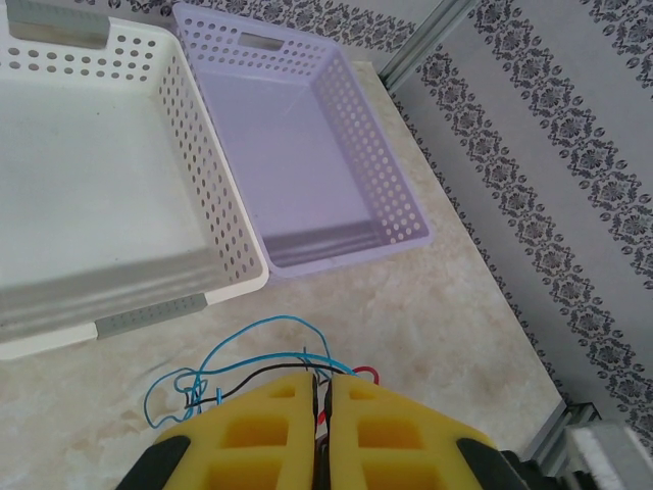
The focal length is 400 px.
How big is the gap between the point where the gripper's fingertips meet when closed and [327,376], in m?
0.360

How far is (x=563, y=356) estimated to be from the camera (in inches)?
28.25

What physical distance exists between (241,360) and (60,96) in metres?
0.326

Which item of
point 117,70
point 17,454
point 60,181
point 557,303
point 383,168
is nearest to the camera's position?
point 17,454

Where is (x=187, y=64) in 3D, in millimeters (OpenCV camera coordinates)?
(-137, -190, 412)

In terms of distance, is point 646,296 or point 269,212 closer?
point 269,212

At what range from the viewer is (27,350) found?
241 mm

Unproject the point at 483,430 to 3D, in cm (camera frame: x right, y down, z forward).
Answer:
(21.9, 24.4, 53.4)

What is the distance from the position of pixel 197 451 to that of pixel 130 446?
315 millimetres

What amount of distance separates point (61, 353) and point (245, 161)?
29.2 cm

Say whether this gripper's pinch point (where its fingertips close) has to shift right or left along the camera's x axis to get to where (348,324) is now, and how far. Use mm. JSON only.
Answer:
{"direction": "right", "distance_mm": 34}

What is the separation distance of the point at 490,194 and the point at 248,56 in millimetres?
495

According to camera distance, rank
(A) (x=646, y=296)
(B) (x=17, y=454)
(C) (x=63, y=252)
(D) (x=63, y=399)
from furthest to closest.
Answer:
(A) (x=646, y=296), (C) (x=63, y=252), (D) (x=63, y=399), (B) (x=17, y=454)

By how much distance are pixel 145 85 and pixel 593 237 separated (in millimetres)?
692

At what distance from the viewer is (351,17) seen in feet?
2.129

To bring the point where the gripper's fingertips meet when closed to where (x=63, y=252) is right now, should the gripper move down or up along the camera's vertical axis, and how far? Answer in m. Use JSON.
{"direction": "up", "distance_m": 0.031}

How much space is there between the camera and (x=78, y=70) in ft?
1.325

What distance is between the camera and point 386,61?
80.8 centimetres

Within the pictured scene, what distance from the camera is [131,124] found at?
43.9 cm

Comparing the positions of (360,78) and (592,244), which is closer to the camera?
(592,244)

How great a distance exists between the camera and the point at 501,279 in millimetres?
773

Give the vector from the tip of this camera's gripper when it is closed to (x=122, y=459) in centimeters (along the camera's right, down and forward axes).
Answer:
(-15.5, 13.1, 21.7)

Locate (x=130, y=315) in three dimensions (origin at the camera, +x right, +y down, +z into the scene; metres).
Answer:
(-0.133, 0.047, 0.281)

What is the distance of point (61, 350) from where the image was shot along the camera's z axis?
0.320m

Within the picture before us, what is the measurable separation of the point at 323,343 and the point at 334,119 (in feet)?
1.133

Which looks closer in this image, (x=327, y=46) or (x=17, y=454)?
(x=17, y=454)

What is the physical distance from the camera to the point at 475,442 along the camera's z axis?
6.3cm
